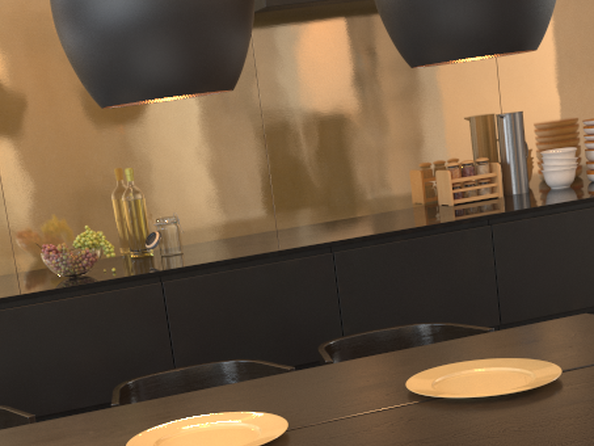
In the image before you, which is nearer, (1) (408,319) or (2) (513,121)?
(1) (408,319)

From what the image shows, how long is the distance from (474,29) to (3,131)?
2468mm

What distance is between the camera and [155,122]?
4626mm

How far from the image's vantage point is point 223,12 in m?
2.26

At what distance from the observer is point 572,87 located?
522cm

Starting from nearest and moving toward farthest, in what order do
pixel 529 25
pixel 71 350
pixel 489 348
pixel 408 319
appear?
pixel 529 25
pixel 489 348
pixel 71 350
pixel 408 319

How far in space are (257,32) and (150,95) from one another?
99.7 inches

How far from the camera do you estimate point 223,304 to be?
158 inches

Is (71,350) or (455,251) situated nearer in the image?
(71,350)

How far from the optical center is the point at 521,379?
105 inches

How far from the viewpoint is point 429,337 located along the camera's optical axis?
11.6 ft

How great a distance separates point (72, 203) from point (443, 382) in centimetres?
221

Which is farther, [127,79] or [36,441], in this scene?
[36,441]

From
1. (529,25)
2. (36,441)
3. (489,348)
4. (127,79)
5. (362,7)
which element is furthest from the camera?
(362,7)

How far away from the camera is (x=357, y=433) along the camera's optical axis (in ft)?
7.89

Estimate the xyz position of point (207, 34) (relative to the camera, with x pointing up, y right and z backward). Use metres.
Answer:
(0.35, -0.17, -2.25)

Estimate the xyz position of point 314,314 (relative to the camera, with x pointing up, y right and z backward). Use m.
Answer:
(-0.33, 0.06, -4.13)

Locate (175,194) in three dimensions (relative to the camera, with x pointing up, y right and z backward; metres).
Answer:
(0.11, -0.49, -4.66)

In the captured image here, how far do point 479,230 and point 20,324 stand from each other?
1700 millimetres

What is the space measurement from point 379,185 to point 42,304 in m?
1.70

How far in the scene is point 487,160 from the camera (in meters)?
4.93

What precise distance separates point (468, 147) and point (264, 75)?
962 millimetres

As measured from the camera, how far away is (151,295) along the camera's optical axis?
12.9 feet
